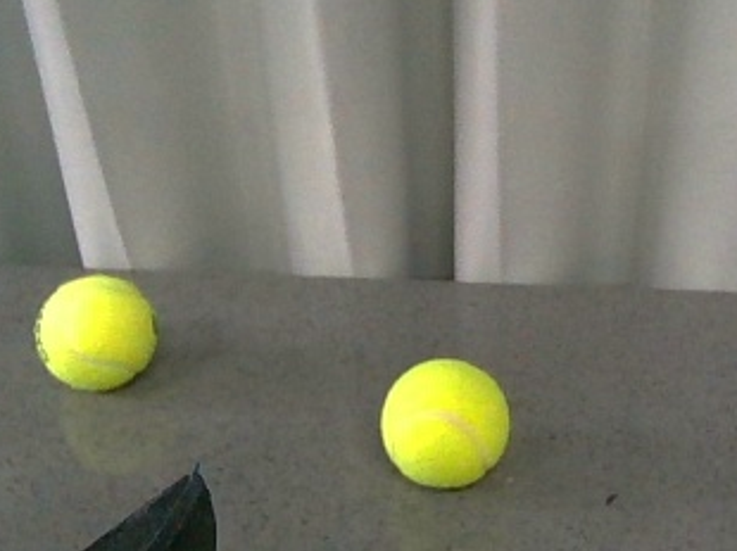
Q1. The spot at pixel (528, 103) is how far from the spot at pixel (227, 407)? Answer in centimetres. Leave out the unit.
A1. 27.5

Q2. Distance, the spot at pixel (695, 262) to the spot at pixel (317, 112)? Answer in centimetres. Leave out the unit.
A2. 29.3

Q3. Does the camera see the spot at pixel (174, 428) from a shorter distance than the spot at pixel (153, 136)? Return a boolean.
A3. True

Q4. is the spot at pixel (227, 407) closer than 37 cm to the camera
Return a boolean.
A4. False

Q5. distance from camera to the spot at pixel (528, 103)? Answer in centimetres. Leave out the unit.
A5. 62.7

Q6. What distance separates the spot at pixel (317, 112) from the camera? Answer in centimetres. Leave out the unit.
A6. 65.2

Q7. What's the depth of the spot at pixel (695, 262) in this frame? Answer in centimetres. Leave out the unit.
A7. 67.7

